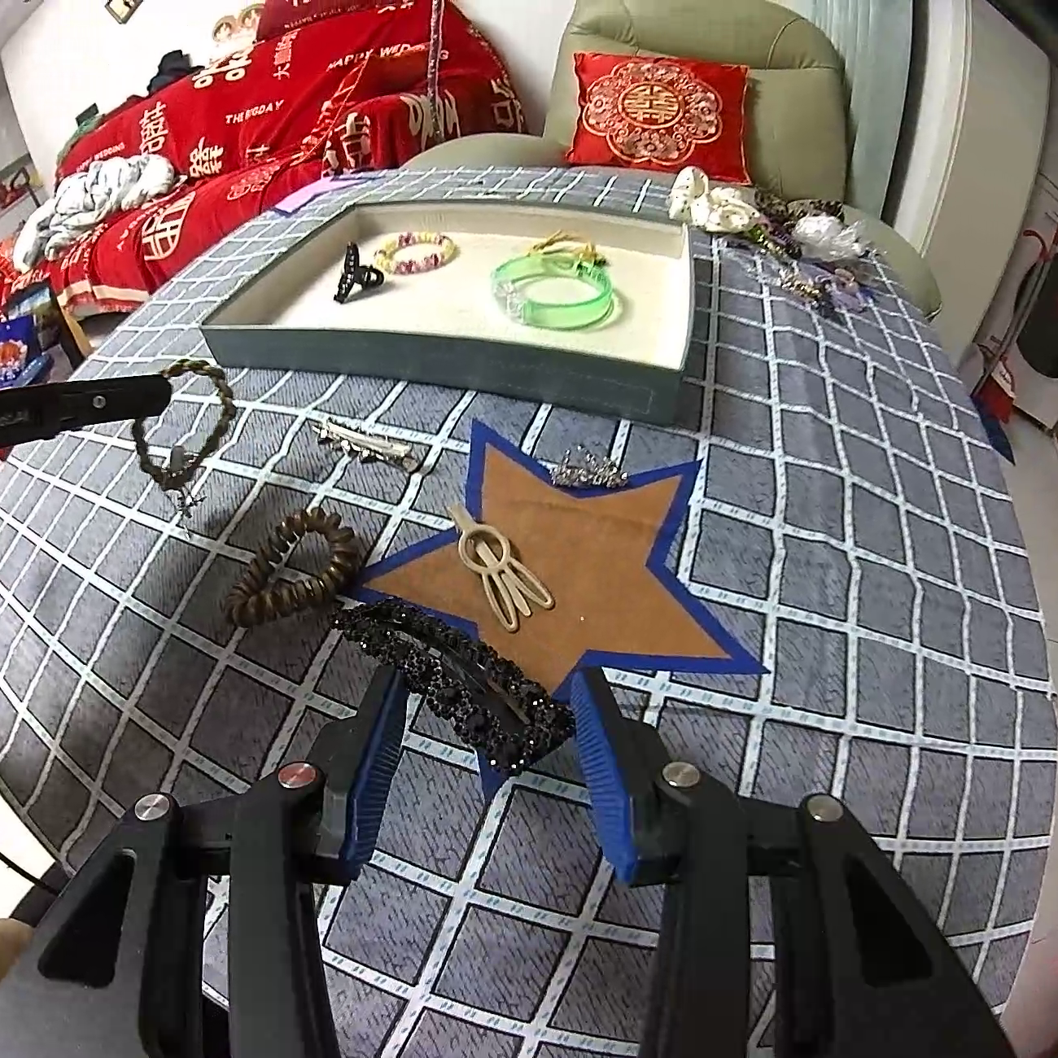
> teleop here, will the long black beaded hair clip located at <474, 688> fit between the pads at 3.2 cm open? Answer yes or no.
Yes
